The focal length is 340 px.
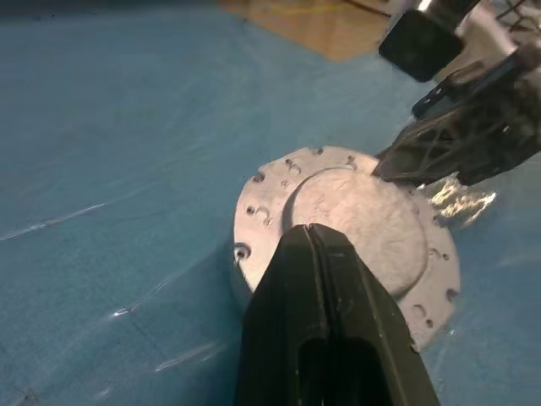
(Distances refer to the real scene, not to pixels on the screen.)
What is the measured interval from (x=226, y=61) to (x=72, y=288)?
0.902 ft

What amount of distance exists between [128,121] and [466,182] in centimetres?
21.1

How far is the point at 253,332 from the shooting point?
0.065m

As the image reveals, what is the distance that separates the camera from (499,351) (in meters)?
0.152

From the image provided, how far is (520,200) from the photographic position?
0.801 ft

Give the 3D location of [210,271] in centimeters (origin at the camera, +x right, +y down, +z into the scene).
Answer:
(-2.8, 3.0, 15.1)

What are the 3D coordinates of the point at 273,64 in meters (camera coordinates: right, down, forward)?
(0.003, -0.151, 0.352)

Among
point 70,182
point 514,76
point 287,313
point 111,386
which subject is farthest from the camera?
point 70,182

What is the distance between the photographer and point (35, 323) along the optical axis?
4.76 inches

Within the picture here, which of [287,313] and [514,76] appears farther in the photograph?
[514,76]

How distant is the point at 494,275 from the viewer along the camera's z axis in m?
0.186

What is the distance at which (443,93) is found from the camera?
0.180m

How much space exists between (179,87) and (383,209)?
211 millimetres

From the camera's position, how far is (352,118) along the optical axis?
29.1 centimetres

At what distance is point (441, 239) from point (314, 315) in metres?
0.098

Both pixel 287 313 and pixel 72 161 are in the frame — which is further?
pixel 72 161

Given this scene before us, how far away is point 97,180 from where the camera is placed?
0.591 ft

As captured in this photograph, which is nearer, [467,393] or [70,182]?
[467,393]

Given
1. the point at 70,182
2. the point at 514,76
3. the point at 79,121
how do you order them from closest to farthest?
the point at 514,76, the point at 70,182, the point at 79,121

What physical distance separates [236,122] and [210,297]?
15.1 cm

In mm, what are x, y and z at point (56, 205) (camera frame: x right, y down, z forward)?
(-106, 0, 162)

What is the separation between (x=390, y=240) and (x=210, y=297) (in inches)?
3.06

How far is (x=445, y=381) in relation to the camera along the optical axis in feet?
0.450
